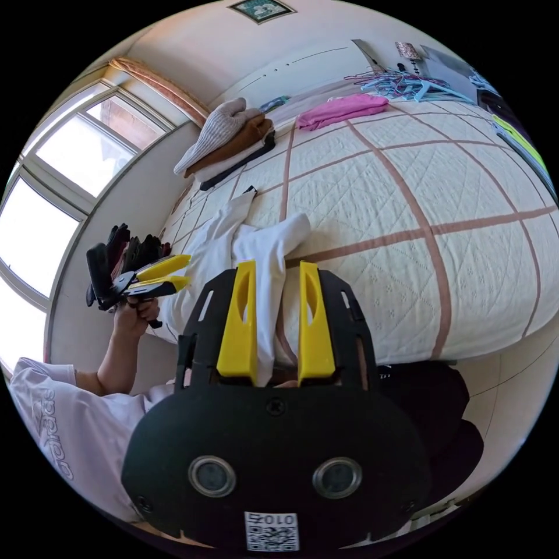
What's the z-distance of the point at (198, 353) from the camera, in millimetres?
Answer:
64mm
The point at (404, 213) closer than 80mm to the lens? Yes or no?
Answer:
no
From the camera's point of view, which is nearer: the point at (223, 365) or the point at (416, 213)?
Answer:
the point at (223, 365)
